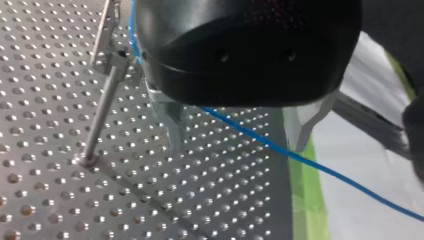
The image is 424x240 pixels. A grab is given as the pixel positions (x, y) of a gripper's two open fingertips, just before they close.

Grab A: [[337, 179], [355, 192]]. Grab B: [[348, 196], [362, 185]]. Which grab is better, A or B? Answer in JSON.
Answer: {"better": "B", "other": "too_narrow"}

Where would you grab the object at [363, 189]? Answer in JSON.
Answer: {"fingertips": [[337, 196], [347, 172]]}

